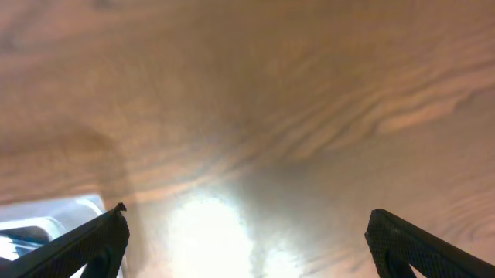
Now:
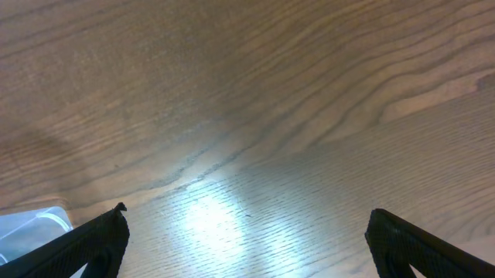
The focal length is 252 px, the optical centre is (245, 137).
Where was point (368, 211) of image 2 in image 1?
[365, 212]
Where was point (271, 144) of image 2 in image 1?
[282, 149]
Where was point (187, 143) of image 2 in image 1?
[212, 144]
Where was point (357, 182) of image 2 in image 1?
[355, 186]
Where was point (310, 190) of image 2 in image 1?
[314, 191]
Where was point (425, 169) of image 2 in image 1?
[414, 177]
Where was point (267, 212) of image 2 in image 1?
[276, 210]
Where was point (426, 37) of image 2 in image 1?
[410, 67]
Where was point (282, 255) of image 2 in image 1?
[286, 252]
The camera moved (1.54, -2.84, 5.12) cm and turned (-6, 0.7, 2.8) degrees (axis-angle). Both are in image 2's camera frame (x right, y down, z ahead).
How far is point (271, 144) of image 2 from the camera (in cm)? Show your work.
In image 1: (282, 149)
Lens distortion: small
Without the rotation = (282, 149) rotated by (6, -0.7, -2.8) degrees = (279, 121)
Parallax in y = 121 - 144 = -23 px
Pixels from centre = 121 - 137 = -16 px
Depth = (focal length * move down - pixels from centre * move ahead) / parallax = (252 * (-2.84) - (-16) * 5.12) / (-23) = (-715.68 - (-81.92)) / (-23) = -633.76 / (-23) = 27.6 cm
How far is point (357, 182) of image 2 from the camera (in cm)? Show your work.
In image 1: (355, 186)
Lens distortion: small
Without the rotation = (355, 186) rotated by (6, -0.7, -2.8) degrees = (351, 154)
Parallax in y = 154 - 182 = -28 px
Pixels from centre = 154 - 137 = 17 px
Depth = (focal length * move down - pixels from centre * move ahead) / parallax = (252 * (-2.84) - 17 * 5.12) / (-28) = (-715.68 - 87.04) / (-28) = -802.72 / (-28) = 28.7 cm
